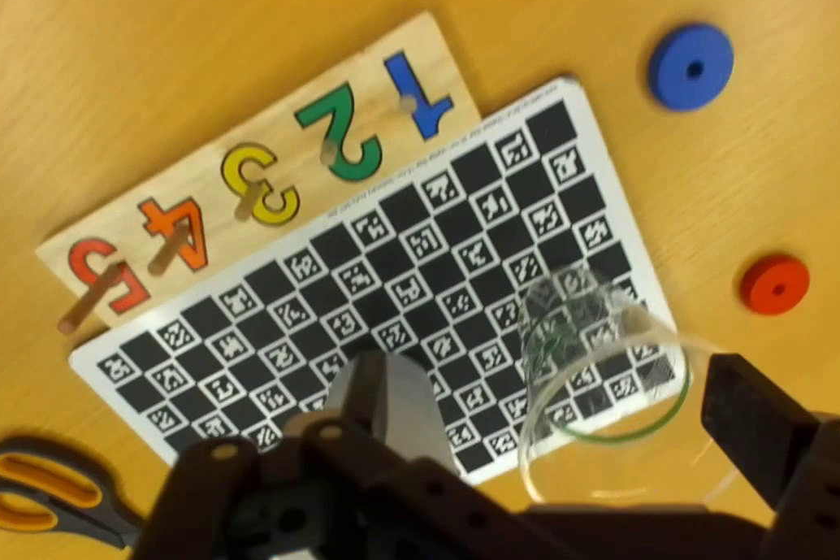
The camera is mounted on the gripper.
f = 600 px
lens-to-checkered board at (402, 274) distance (centimetres): 31.3
the numbered wooden peg board at (340, 115) width across (centimetres): 5.3
est. length of the numbered wooden peg board at (340, 115) (centimetres): 21.8
measured distance the numbered wooden peg board at (340, 115) to the checkered board at (402, 274) (centimetres): 8.6
the numbered wooden peg board at (340, 115) distance from viewpoint (centimetres): 27.0
